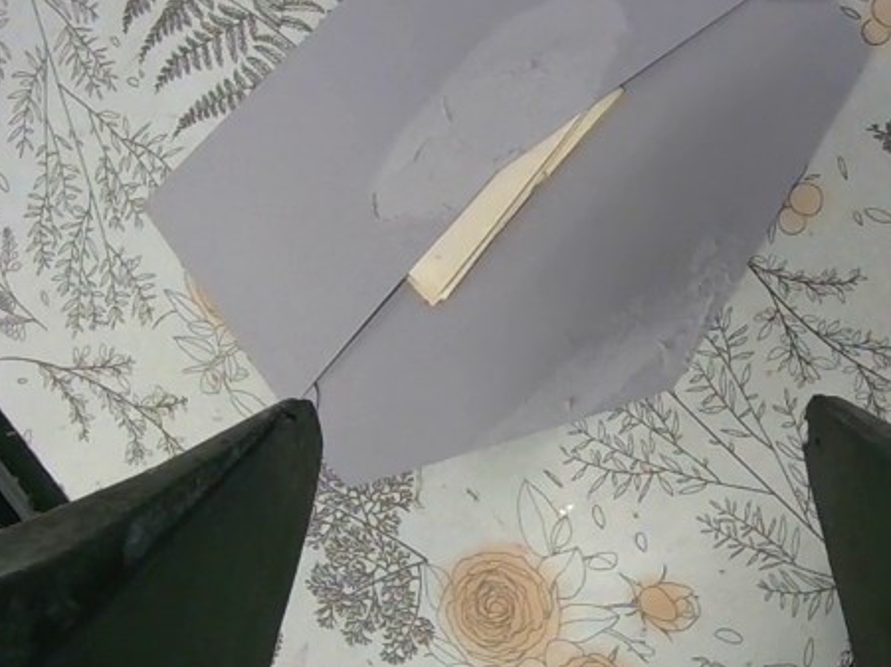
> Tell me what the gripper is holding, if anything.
Nothing; its jaws are open.
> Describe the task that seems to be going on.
The gripper may be about to take the cream paper out of the opened envelope, or handle the envelope itself.
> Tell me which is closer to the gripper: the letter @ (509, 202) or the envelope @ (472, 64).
letter
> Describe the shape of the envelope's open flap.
The flap is a wide shape with slanted sides and a blunt outer edge, roughly like a trapezoid.
